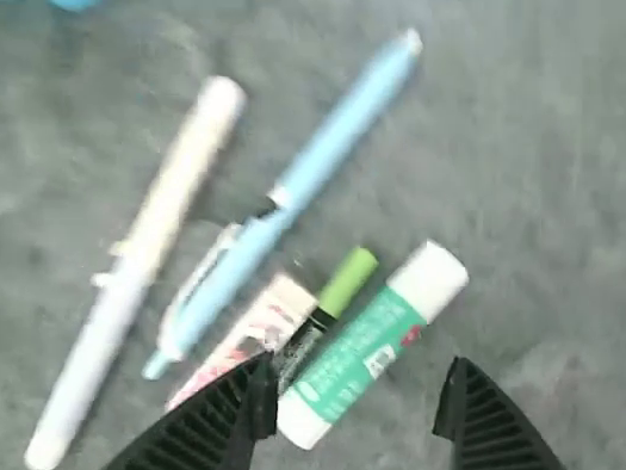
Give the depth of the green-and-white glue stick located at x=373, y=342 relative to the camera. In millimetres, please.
179
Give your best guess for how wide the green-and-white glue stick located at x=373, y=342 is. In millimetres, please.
19
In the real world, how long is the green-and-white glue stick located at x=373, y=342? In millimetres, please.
82
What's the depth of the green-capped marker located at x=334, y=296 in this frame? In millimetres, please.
187
